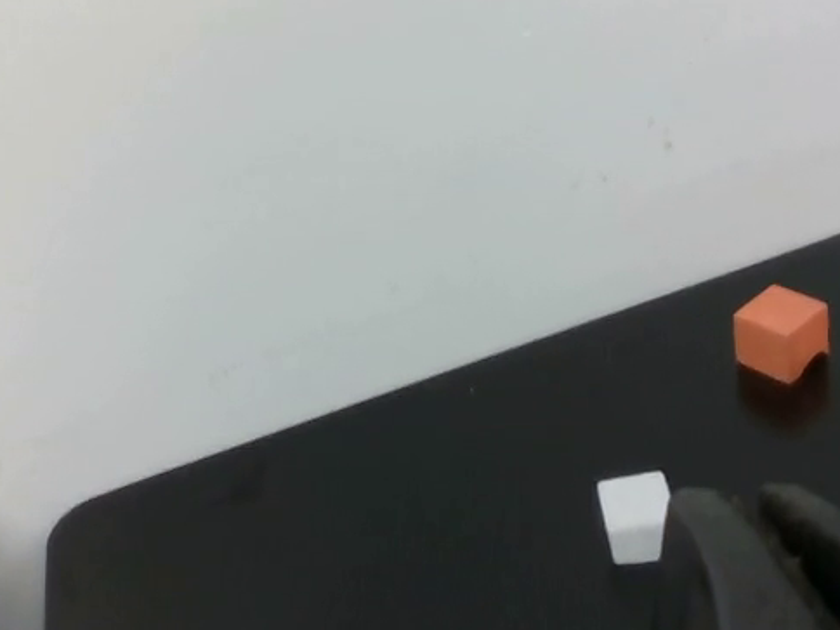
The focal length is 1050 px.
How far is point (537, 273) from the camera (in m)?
0.679
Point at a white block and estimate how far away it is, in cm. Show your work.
Position in the image: (634, 502)
Opposite edges: (630, 475), (645, 561)
Apparent span = sqrt((645 - 630)^2 + (561 - 475)^2) = 87 px
True span: about 4.2 cm
Distance from the camera = focal length * true span / apparent span = 1050 * 4.2 / 87 = 50.7 cm
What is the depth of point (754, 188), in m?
0.688
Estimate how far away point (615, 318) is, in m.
0.701
